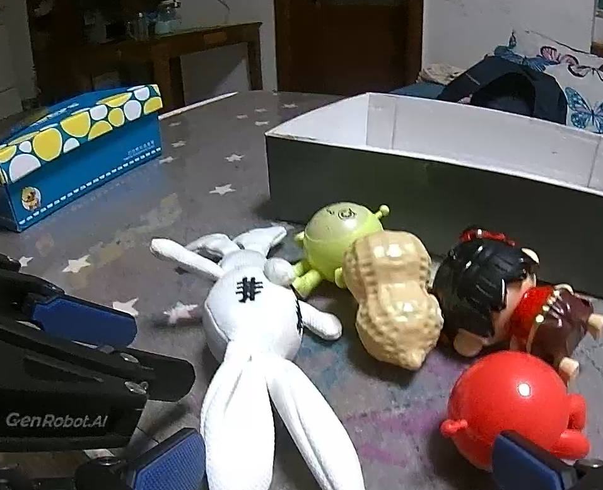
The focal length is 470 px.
**Question:** If you measured from the camera, would pixel (66,3) or pixel (477,461) be closer?
**Answer:** Pixel (477,461)

**Question:** If you measured from the camera, would pixel (364,173) or pixel (149,209) be closer?
**Answer:** Pixel (364,173)

**Question:** If you measured from the camera, would pixel (289,467) or pixel (583,249) be closer?
**Answer:** Pixel (289,467)

**Question:** Estimate how far from the lens pixel (290,460) is. No need to be exact.
**Answer:** 18 cm

